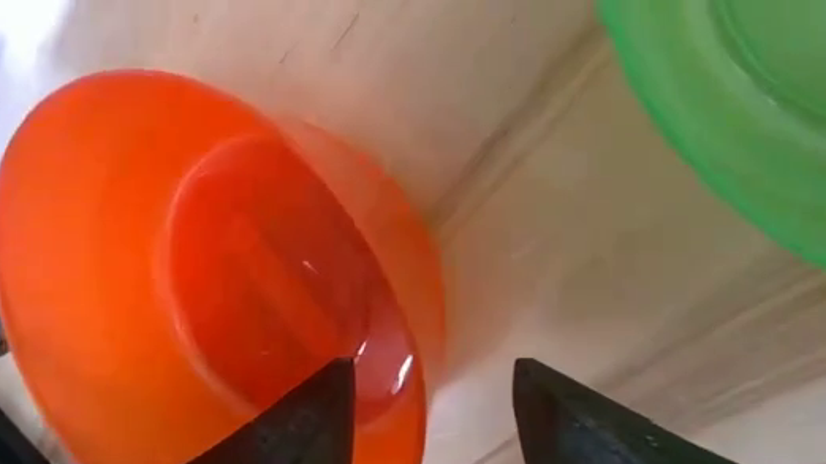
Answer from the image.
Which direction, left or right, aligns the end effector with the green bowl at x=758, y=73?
Looks like right.

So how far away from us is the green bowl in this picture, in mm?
The depth is 112 mm.

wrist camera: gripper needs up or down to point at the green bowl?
In the picture, up.

